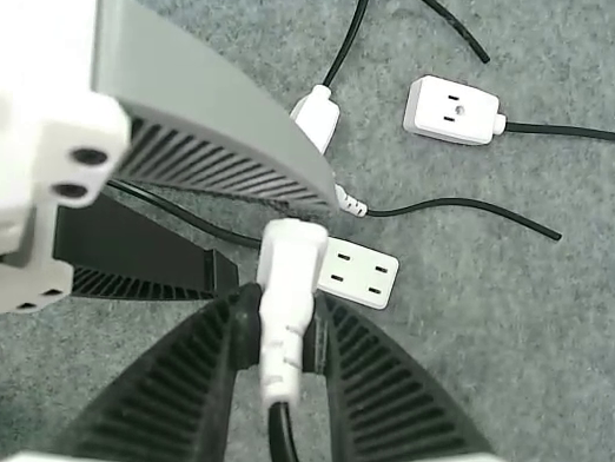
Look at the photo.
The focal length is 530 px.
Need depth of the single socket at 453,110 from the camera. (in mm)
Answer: about 296 millimetres
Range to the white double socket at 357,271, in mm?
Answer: about 286 millimetres
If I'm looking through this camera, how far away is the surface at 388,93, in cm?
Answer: about 30.7 centimetres
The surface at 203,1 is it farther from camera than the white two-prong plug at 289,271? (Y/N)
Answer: Y
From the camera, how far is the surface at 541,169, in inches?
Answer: about 13.0 inches
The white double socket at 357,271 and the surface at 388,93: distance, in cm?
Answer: about 10.6 centimetres
